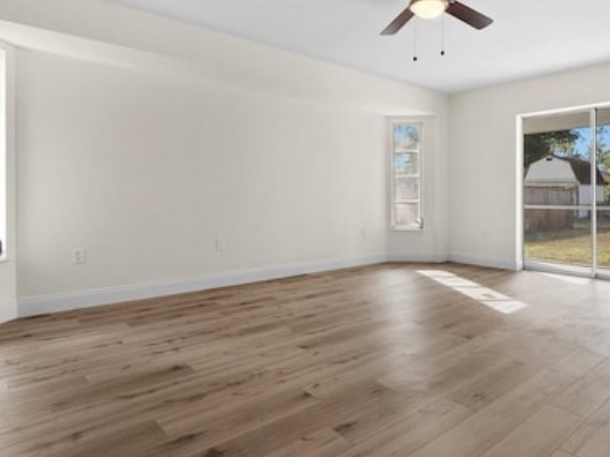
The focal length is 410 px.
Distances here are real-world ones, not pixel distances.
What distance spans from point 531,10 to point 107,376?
4137mm

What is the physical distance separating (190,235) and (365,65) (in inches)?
115

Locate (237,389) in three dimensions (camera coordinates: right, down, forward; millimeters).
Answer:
(-329, 877, 2422)

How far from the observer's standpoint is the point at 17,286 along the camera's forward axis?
164 inches

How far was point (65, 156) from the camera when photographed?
4250mm

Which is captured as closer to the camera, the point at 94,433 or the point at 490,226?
the point at 94,433

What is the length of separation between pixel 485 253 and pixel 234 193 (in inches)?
148

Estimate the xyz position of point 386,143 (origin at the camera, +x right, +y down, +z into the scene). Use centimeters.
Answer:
(139, -141, 641)

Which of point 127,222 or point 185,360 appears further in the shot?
point 127,222

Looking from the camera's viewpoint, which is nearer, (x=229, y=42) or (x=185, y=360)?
(x=185, y=360)

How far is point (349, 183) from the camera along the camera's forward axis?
6093 mm

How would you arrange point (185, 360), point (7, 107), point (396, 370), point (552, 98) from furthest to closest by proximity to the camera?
1. point (552, 98)
2. point (7, 107)
3. point (185, 360)
4. point (396, 370)

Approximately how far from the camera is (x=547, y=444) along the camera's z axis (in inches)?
63.8

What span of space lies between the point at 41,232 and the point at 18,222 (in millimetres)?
180

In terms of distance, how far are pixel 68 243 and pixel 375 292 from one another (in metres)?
3.01

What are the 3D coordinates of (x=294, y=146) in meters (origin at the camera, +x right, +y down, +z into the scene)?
(-0.08, -1.13, 5.55)

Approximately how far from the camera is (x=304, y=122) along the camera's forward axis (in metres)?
5.59

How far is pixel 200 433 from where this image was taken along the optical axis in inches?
79.2

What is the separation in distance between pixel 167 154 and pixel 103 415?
302 cm

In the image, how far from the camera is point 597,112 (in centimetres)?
458

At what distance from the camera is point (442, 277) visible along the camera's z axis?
5114mm

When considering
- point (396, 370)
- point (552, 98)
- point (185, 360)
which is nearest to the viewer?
point (396, 370)

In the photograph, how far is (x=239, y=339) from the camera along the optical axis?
10.7ft
